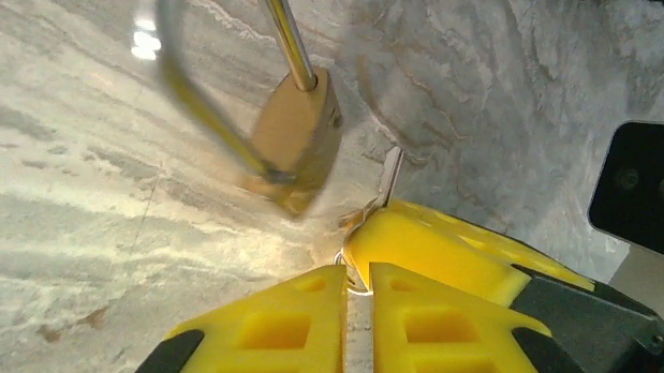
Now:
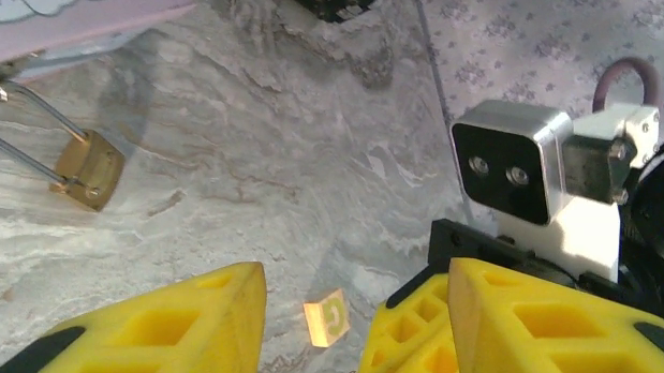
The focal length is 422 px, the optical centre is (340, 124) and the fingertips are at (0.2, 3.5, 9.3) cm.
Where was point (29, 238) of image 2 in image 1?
[162, 225]
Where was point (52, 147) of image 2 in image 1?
[253, 69]
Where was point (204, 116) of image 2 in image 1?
[463, 86]
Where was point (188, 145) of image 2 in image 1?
[428, 126]
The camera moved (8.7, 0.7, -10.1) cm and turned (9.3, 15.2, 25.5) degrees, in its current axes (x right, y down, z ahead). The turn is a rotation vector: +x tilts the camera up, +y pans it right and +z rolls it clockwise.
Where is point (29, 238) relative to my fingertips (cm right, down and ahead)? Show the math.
Same point in image 1: (162, 225)
Lens distortion: small
Without the rotation = (162, 225) rotated by (-9.3, -15.2, -25.5) degrees = (91, 435)
Disparity in y = 435 - 238 = 197 px
Pixels from centre = 435 - 124 = 311 px
Depth = (focal length · move down - pixels from centre · move ahead) / disparity = (422 · 0.7 - 311 · (-10.1)) / 197 = (295.4 - (-3141.1)) / 197 = 3436.5 / 197 = 17.4 cm
Right of the camera ≈ -13.0 cm
Down from the camera ≈ 4.8 cm
From the fingertips = (right, down, depth) - fingertips = (-13.0, 4.8, 17.4) - (0.2, 3.5, 9.3) = (-13.2, 1.3, 8.1) cm
Would closing now pinch that exact spot? no
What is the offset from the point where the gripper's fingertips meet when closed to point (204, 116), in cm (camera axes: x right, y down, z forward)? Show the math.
Same point in image 1: (463, 86)
Lens distortion: small
Without the rotation = (463, 86) rotated by (-9.3, -15.2, -25.5) degrees = (338, 130)
Disparity in x = 338 - 204 = 134 px
Pixels from centre = 338 - 340 = -2 px
Depth = (focal length · move right - pixels from centre · move ahead) / disparity = (422 · 8.7 - (-2) · (-10.1)) / 134 = (3671.4 - 20.2) / 134 = 3651.2 / 134 = 27.2 cm
Right of the camera = (x - centre x) · depth / focal length = (204 - 340) · 27.2 / 422 = -8.8 cm
Down from the camera = (y - centre y) · depth / focal length = (116 - 124) · 27.2 / 422 = -0.5 cm
From the fingertips = (right, down, depth) - fingertips = (-8.8, -0.5, 27.2) - (0.2, 3.5, 9.3) = (-9.0, -4.0, 17.9) cm
Would closing now pinch that exact spot? no
